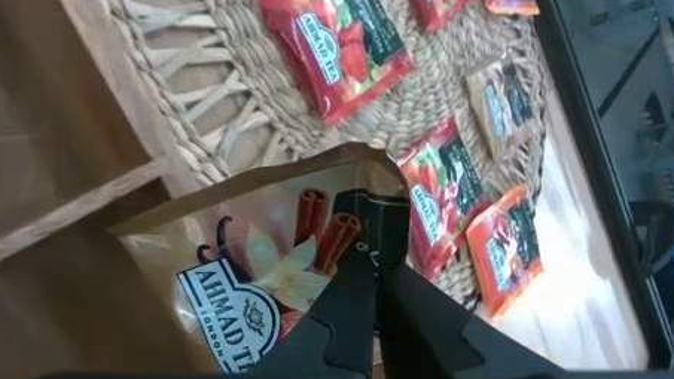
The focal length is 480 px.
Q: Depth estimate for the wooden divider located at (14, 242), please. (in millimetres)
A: 96
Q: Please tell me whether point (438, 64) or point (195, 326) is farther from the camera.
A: point (438, 64)
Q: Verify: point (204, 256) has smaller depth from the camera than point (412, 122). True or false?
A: True.
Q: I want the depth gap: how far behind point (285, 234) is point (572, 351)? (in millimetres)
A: 260
